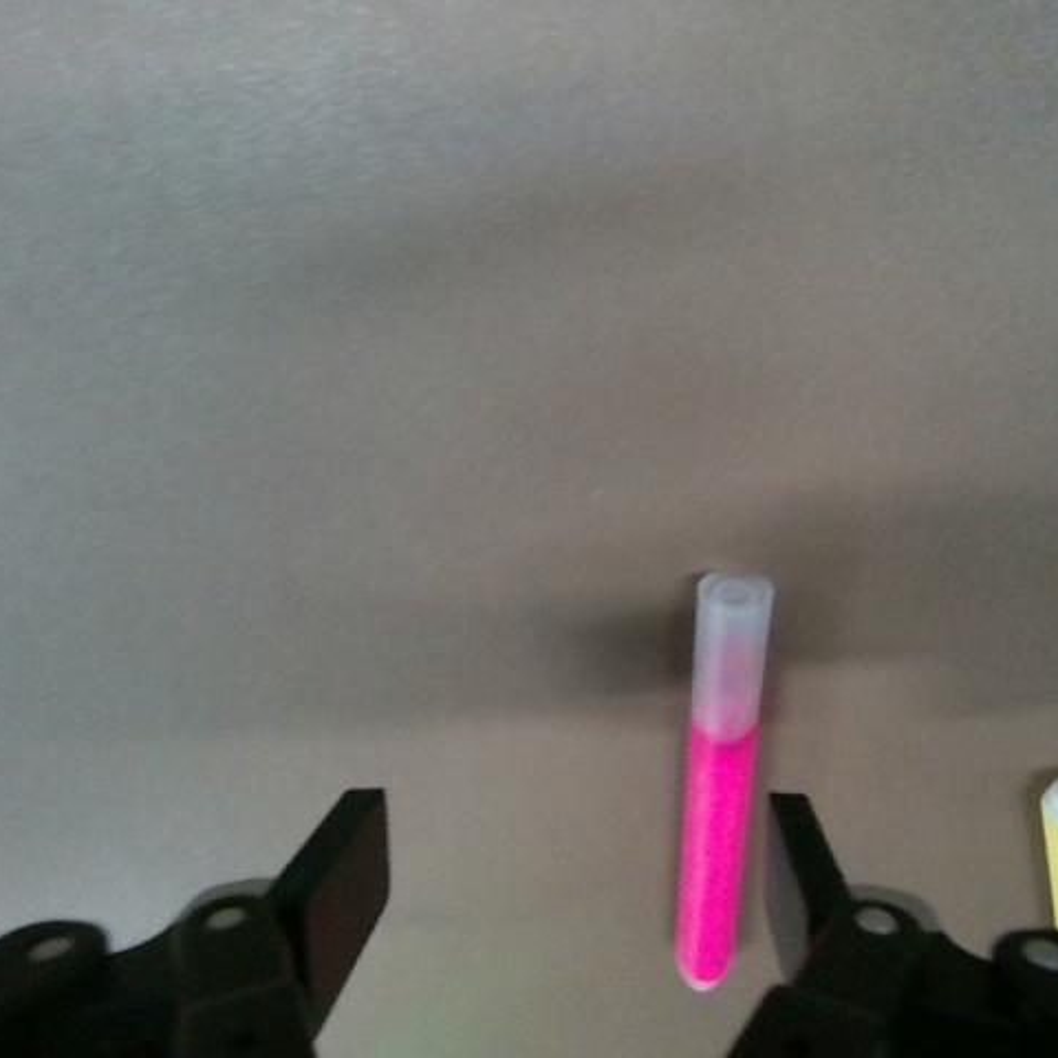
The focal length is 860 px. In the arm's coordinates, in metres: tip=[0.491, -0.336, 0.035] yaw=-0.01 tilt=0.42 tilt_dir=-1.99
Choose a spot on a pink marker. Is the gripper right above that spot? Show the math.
Pink marker: pixel (719, 796)
Going straight down, the gripper lands at: (620, 702)
Offset right in the picture ≈ 0.025 m
Offset up in the picture ≈ -0.020 m
Picture right, in the arm's axes = (cos(yaw), sin(yaw)) = (cos(-0.01), sin(-0.01)) = (1.000, -0.010)
Picture up, in the arm's axes = (-sin(yaw), cos(yaw)) = (0.010, 1.000)
Move = offset right * picture right + offset up * picture up = 0.025 * (1.000, -0.010) + (-0.020) * (0.010, 1.000) = (0.025, -0.020) m
Goal = tip + move = (0.491, -0.336) + (0.025, -0.020) = (0.516, -0.356) m
Length of the move = sqrt(0.025^2 + (-0.020)^2) = 0.032 m
Lined up (within 0.02 m)? 0.032 >= 0.02, so no
